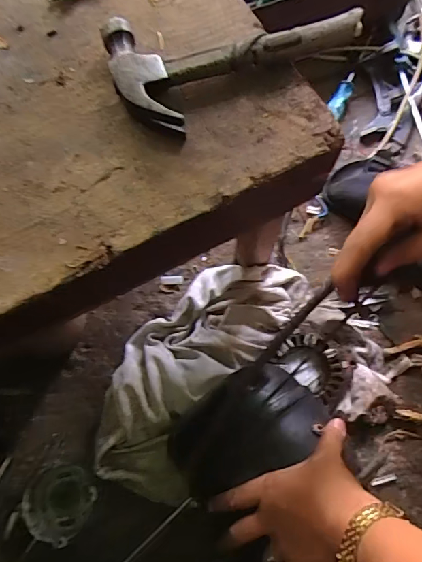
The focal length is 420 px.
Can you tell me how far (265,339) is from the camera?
0.571 m

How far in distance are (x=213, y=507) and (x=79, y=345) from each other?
0.982ft

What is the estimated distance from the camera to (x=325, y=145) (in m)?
0.327

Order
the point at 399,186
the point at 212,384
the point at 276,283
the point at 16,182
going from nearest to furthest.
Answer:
the point at 399,186
the point at 16,182
the point at 212,384
the point at 276,283

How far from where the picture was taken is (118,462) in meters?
0.546

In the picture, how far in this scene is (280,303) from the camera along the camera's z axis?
0.603 metres

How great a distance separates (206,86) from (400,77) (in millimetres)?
529

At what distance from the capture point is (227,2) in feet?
1.221

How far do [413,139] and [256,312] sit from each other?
42.6 cm

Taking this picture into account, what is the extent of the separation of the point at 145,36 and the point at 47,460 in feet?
1.664

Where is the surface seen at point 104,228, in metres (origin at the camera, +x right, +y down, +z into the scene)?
(-0.076, -0.038, 0.303)

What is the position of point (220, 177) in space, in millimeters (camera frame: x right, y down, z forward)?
(7, -78, 318)

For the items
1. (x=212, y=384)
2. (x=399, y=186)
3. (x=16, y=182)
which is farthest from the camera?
(x=212, y=384)

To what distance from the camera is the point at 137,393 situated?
1.758ft

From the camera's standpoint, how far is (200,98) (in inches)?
13.32

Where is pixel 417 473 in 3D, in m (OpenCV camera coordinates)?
(0.267, 0.248, 0.547)

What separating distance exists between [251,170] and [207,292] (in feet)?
0.917

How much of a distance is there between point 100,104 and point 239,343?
0.340 meters

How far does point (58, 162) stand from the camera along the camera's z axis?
1.059 feet

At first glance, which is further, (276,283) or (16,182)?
(276,283)

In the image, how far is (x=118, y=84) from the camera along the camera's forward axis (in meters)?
0.321

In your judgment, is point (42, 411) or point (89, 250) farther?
point (42, 411)

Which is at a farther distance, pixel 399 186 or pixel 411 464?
pixel 411 464
